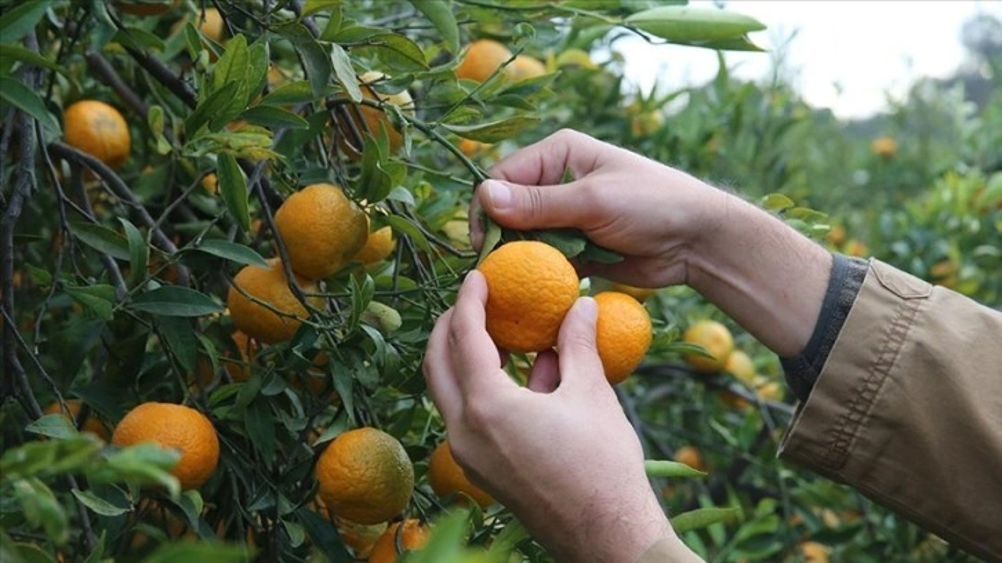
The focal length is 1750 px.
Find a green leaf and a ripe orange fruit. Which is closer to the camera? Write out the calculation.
Green leaf: at (693, 24), depth: about 103.7 cm
Ripe orange fruit: at (527, 294), depth: about 88.9 cm
Depths: 88.9 < 103.7
Answer: ripe orange fruit
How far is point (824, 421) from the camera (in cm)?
106.1
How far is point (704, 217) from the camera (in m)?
1.042
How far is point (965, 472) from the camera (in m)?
1.044
